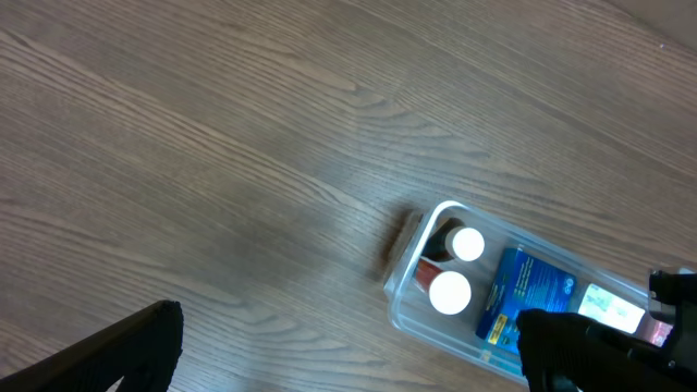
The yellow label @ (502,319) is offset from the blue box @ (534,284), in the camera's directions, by 4.1 cm left, 3.6 cm down and 1.0 cm back.
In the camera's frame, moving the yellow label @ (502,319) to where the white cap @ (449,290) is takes 9.0 cm left, 6.2 cm up and 10.9 cm back.
